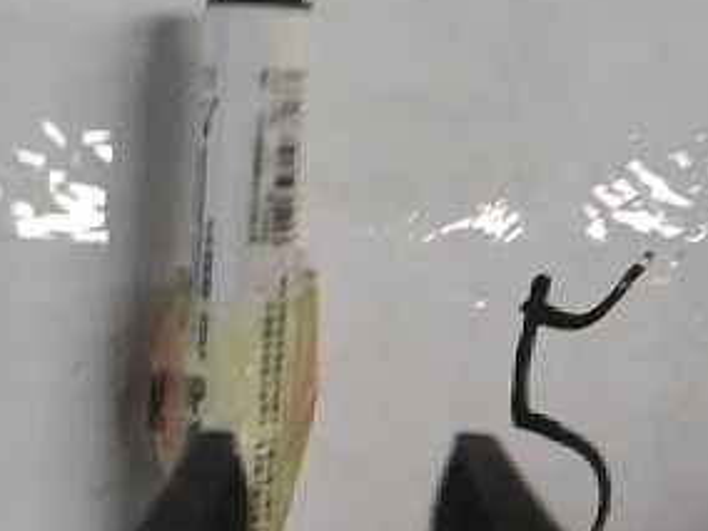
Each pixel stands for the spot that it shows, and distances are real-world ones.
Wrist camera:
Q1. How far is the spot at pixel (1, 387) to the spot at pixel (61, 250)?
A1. Approximately 0.9 inches.

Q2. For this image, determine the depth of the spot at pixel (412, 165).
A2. Roughly 8.2 inches from the viewpoint.

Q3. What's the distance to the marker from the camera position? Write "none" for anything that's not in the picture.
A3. Around 6.7 inches.

